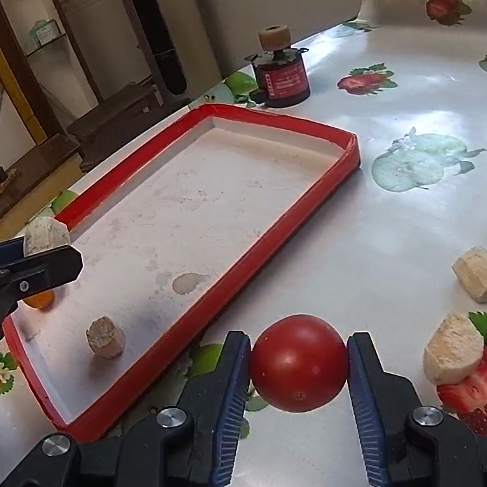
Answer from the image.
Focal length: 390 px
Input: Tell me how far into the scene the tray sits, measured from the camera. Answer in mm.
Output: 313
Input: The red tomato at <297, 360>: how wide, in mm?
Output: 31
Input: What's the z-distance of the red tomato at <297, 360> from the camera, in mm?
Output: 112
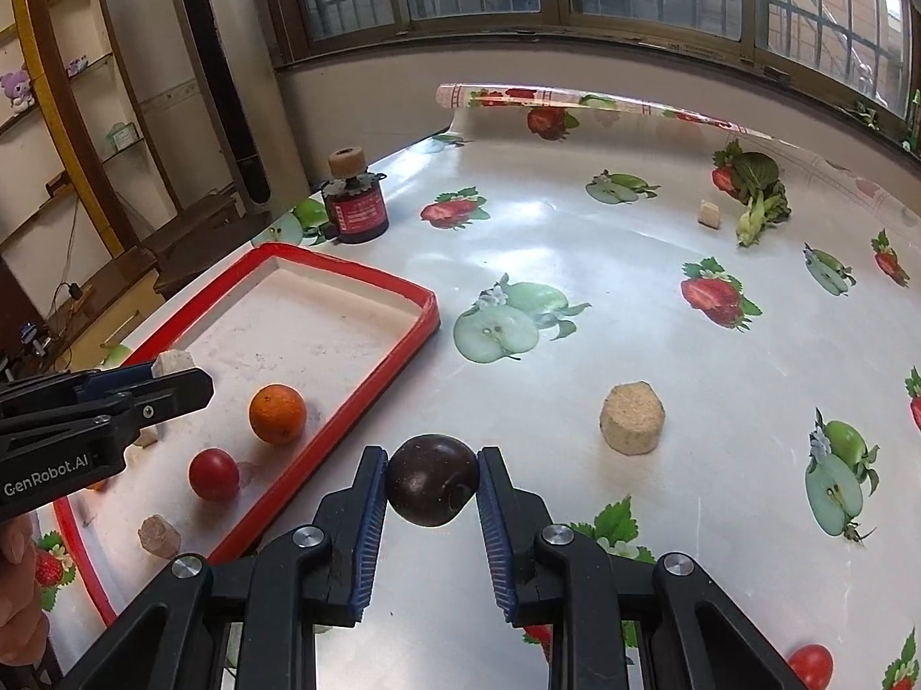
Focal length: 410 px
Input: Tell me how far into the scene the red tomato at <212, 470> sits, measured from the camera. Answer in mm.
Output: 205
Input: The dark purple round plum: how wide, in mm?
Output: 25
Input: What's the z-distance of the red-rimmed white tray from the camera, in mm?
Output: 309
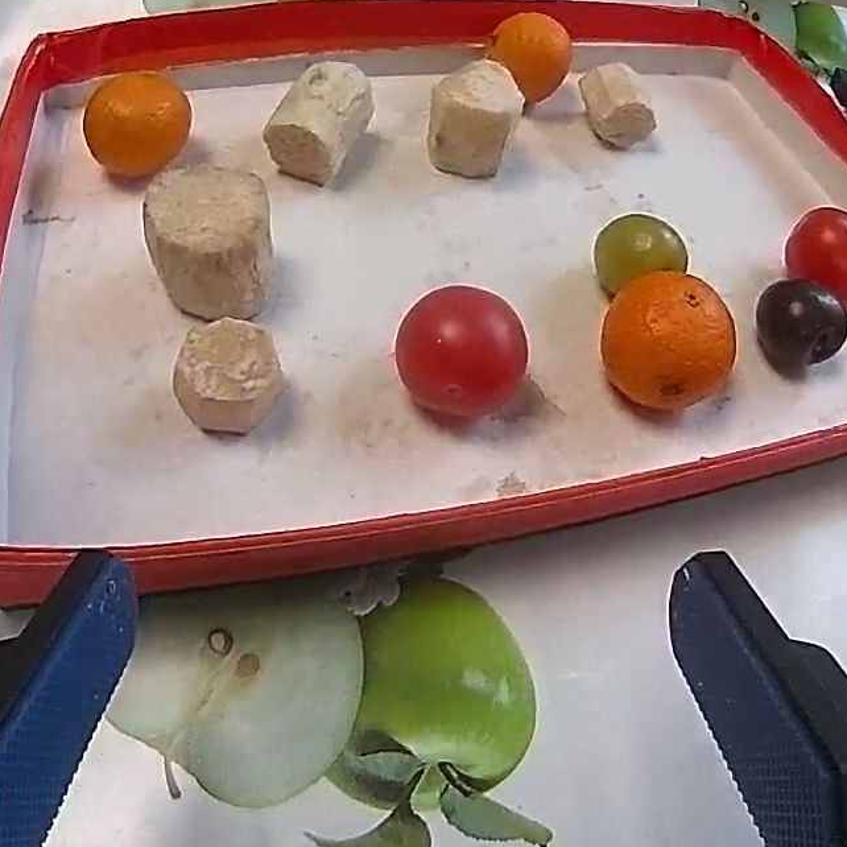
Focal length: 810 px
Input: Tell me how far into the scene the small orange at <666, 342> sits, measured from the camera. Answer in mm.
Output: 193
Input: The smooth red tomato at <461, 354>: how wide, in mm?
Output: 31
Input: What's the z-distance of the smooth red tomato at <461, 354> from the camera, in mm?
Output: 187
